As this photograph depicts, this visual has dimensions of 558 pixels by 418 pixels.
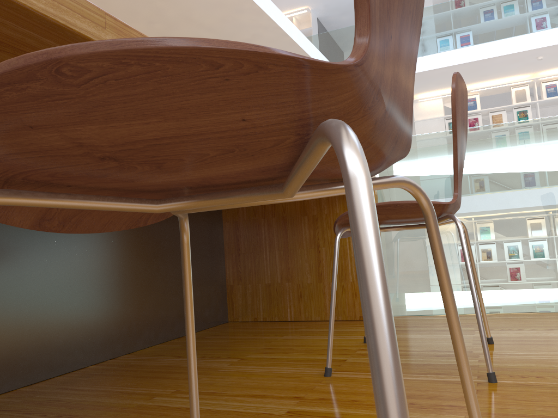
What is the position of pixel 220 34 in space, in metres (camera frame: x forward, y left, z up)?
(5.69, 0.68, 2.06)

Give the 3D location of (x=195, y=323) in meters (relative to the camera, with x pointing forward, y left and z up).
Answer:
(1.98, 0.34, -0.47)

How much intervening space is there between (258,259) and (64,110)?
1.96 m

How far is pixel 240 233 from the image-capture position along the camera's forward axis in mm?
2234

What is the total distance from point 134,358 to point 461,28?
6801mm

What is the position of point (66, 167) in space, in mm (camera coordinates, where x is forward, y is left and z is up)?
(324, 142, 28)

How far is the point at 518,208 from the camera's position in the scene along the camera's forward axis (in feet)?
6.34

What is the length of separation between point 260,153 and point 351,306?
1796mm

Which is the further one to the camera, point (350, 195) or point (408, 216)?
point (408, 216)

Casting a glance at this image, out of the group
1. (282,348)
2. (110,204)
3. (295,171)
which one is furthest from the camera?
(282,348)

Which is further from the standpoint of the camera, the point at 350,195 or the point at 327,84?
the point at 327,84

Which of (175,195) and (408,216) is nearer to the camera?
(175,195)

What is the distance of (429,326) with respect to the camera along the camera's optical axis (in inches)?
68.9

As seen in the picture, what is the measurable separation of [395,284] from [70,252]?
1298 mm

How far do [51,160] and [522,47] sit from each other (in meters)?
7.27

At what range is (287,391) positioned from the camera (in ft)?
3.41

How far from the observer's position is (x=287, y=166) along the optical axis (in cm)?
34

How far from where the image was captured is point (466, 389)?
0.49 meters

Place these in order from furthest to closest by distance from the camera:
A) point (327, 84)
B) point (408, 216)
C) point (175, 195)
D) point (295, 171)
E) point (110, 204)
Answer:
point (408, 216) > point (175, 195) > point (110, 204) > point (295, 171) > point (327, 84)

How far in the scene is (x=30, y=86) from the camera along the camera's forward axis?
24 centimetres

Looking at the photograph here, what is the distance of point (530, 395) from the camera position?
35.6 inches

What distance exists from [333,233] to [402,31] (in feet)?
5.66

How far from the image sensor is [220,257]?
2.23 metres
